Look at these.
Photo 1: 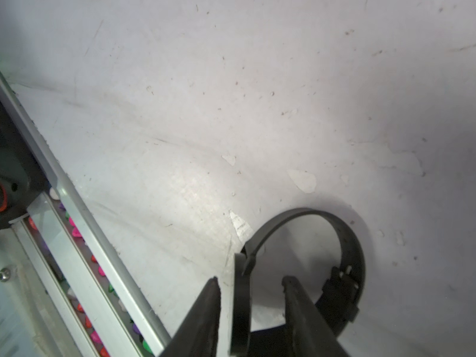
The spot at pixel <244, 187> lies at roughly 12.4 cm from the camera.
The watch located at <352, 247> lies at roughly 10.4 cm from the camera.
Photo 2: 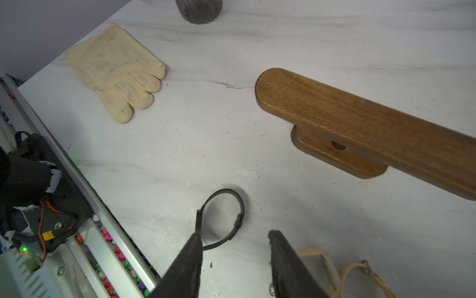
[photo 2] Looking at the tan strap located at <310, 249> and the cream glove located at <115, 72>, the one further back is the cream glove.
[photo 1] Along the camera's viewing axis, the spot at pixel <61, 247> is 16.2 cm out.
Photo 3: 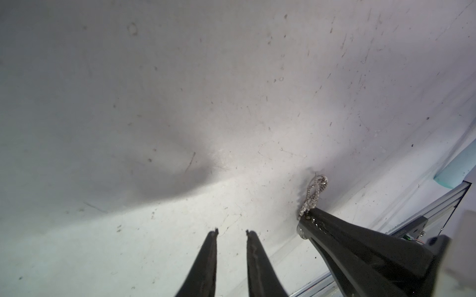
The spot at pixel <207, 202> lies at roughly 12.0 cm from the camera.
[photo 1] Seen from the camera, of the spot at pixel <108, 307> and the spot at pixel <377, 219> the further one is the spot at pixel <108, 307>.
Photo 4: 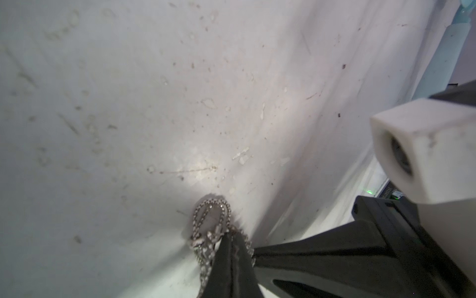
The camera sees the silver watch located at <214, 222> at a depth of 9.3 cm.
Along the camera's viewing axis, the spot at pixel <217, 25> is 6.9 cm out.
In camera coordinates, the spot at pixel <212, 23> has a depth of 6.8 cm.
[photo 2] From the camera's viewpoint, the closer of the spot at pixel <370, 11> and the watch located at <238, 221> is the watch located at <238, 221>.
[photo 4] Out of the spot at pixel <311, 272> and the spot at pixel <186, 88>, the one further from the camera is the spot at pixel <311, 272>.
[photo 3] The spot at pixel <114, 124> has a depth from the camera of 8.1 cm.
